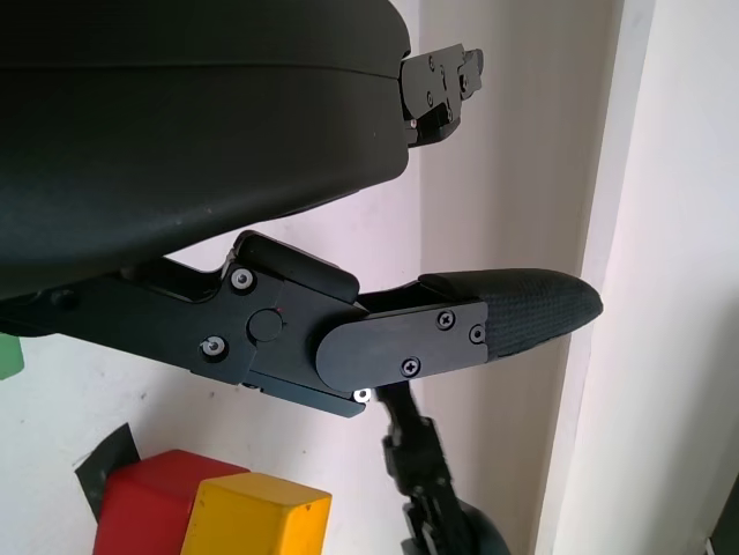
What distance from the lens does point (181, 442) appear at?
0.244 m

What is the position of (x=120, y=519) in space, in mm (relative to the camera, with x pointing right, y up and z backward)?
(-105, -105, -190)

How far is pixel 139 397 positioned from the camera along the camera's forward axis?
0.697ft

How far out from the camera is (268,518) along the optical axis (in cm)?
17.6

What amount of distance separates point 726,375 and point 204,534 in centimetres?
67.8

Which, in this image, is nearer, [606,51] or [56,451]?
[56,451]

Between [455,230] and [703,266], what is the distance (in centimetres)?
29.9

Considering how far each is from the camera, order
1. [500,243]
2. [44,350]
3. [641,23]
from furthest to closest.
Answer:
[500,243] → [641,23] → [44,350]

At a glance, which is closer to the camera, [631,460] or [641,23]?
[641,23]

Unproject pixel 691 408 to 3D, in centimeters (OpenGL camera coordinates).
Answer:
(44.4, -18.6, -61.7)

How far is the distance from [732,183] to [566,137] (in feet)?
0.630

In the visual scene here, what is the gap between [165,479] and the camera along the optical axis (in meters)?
0.201

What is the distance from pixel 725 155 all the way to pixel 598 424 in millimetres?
384

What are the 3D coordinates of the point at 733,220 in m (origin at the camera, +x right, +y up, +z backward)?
(0.419, 0.061, -0.515)

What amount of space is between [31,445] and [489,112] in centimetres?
51.6

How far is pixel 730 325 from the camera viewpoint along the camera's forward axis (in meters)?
0.564

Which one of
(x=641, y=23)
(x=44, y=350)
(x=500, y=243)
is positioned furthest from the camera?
(x=500, y=243)

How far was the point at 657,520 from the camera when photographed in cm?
70.2

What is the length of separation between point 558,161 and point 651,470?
48.8 cm

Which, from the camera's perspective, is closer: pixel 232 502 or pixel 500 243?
pixel 232 502

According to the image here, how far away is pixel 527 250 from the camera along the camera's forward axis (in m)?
0.570

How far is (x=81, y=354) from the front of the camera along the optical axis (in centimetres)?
18.2

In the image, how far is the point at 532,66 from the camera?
49.5 cm
